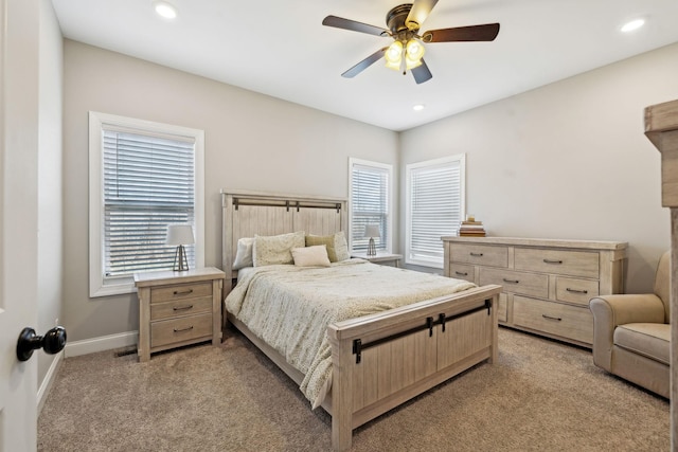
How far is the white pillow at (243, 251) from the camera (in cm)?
335.0
